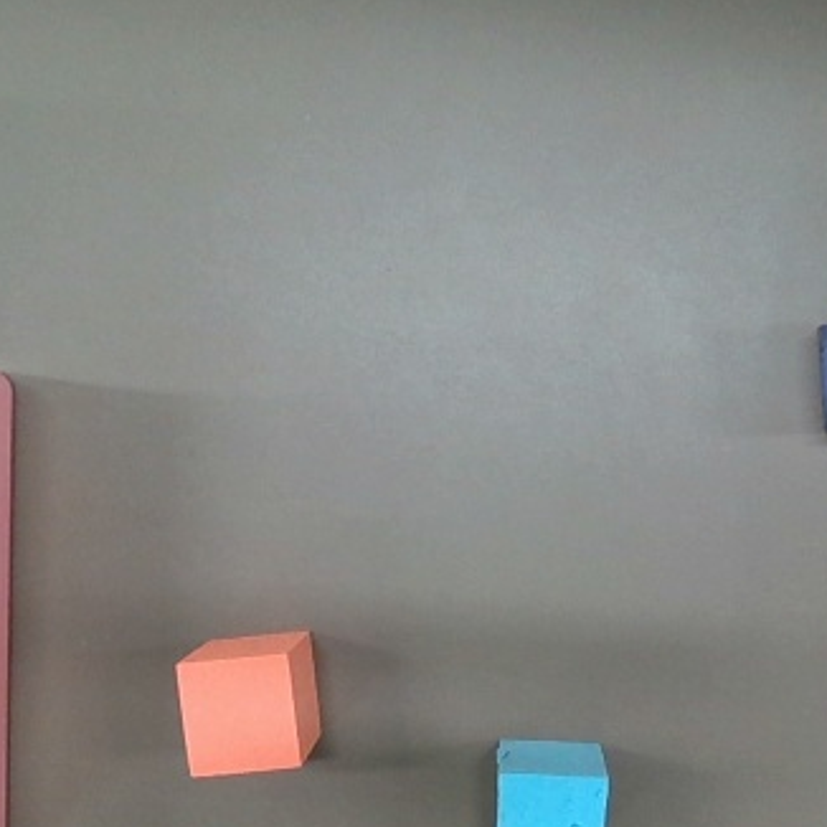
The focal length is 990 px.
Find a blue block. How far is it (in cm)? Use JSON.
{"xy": [551, 780], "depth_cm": 51.9}
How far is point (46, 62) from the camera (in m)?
0.535
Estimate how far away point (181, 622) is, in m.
0.570
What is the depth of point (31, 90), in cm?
53.6
